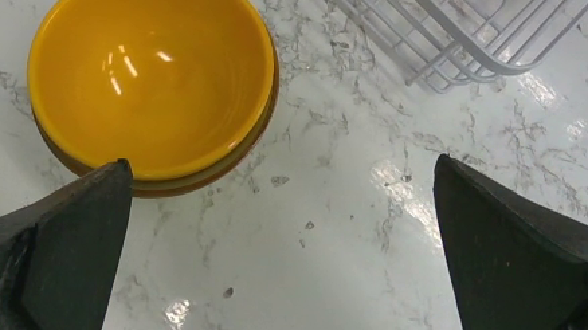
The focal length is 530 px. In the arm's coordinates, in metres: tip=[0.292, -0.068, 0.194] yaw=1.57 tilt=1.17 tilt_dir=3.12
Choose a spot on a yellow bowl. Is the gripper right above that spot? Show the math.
Yellow bowl: pixel (152, 70)
Going straight down, the gripper lands at: (270, 222)
Offset right in the picture ~ -0.064 m
Offset up in the picture ~ 0.072 m
Picture right, in the arm's axes = (cos(yaw), sin(yaw)) = (cos(1.57), sin(1.57)) = (0.001, 1.000)
Picture up, in the arm's axes = (-sin(yaw), cos(yaw)) = (-1.000, 0.001)
Move = offset right * picture right + offset up * picture up = -0.064 * (0.001, 1.000) + 0.072 * (-1.000, 0.001) = (-0.072, -0.064) m
Goal = tip + move = (0.292, -0.068) + (-0.072, -0.064) = (0.220, -0.132) m
Distance to move = sqrt((-0.072)**2 + (-0.064)**2) = 0.096 m
Lined up (within 0.02 m)? 0.096 >= 0.02, so no
